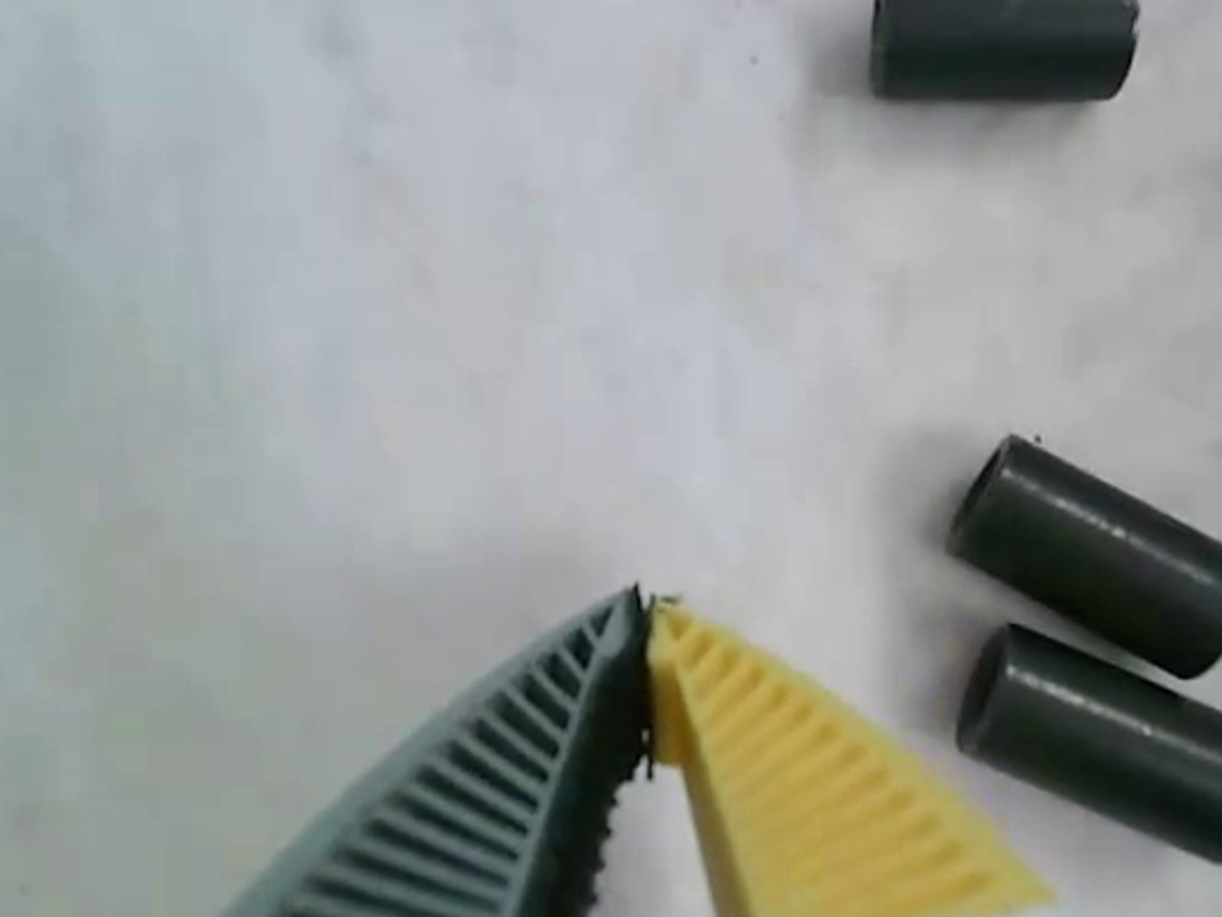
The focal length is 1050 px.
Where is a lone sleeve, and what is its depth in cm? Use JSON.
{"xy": [1004, 33], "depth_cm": 14.6}
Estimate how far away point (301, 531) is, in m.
0.149
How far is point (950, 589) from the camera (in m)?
0.144
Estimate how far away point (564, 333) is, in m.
0.154
